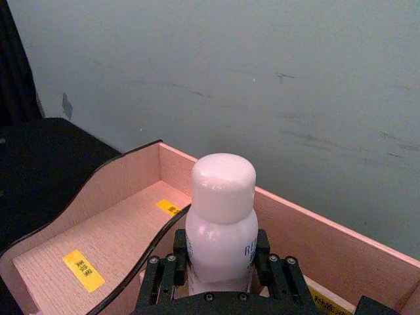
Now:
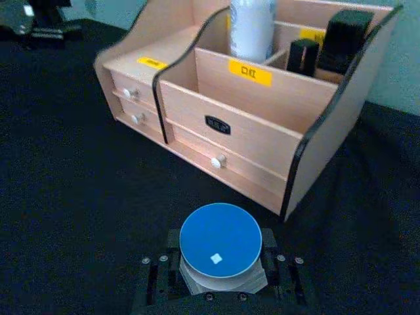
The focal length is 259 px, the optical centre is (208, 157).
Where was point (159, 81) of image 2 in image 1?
out of view
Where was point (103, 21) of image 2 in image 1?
[77, 124]
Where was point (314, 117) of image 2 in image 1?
out of view
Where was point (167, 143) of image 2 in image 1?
out of view
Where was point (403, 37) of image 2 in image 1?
out of view
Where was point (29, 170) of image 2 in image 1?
out of view
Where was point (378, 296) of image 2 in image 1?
out of view
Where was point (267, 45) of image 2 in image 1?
hidden
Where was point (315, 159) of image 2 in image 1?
out of view
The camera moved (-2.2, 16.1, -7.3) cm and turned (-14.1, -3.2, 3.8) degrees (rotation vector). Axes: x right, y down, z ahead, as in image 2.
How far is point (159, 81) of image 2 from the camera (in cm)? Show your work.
Match in image 1: out of view, so can't triangulate
Estimated depth ≈ 26.5 cm
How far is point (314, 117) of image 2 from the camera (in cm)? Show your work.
Match in image 1: out of view, so can't triangulate
Estimated depth ≈ 23.4 cm
